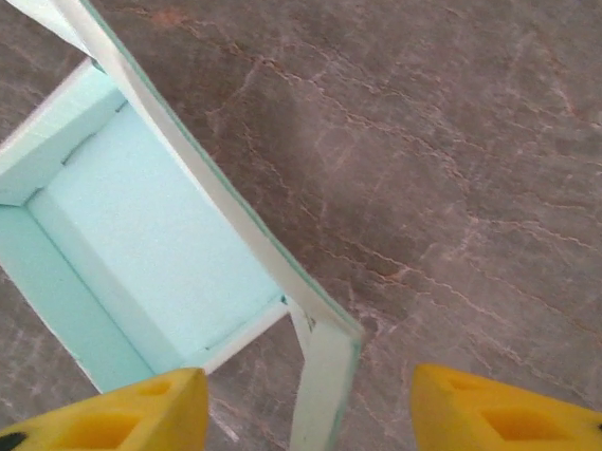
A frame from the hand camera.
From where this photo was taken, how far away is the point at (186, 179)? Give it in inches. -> 9.2 in
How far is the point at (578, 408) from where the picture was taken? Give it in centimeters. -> 6.9 cm
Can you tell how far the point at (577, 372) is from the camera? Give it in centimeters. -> 20.9 cm
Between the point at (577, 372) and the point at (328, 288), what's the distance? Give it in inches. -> 5.3 in
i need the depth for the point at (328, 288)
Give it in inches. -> 8.9 in
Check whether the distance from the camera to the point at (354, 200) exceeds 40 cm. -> no
